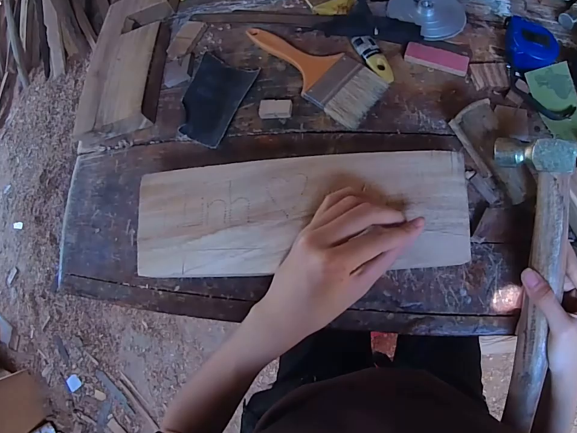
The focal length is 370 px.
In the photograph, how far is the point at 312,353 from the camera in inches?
21.27

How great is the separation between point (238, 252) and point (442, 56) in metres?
0.297

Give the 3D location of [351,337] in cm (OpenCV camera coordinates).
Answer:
(9.3, 18.6, 54.3)

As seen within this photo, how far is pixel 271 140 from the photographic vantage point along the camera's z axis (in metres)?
0.378

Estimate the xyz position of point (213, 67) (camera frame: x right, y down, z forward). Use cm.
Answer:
(-9.3, -17.2, 40.3)

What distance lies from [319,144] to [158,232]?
0.589ft

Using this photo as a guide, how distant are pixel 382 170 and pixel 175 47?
0.316 m

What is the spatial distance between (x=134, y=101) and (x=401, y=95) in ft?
0.982

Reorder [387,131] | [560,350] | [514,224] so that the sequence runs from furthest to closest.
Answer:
[387,131] > [514,224] > [560,350]

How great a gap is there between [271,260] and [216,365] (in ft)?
0.361

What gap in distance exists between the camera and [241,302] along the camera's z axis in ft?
1.159

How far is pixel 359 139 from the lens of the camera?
361 millimetres

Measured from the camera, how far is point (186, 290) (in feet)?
1.196

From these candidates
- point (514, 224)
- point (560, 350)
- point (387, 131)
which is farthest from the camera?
point (387, 131)

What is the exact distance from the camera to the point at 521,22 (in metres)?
0.318

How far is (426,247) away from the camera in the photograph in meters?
0.291

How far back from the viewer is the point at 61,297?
1397 millimetres

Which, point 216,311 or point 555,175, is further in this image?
point 216,311

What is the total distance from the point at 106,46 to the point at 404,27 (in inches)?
15.35

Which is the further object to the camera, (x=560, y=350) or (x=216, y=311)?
(x=216, y=311)

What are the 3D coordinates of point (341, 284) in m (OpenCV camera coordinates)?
(0.036, 0.046, 0.248)

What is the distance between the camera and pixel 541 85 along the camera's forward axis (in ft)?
1.065
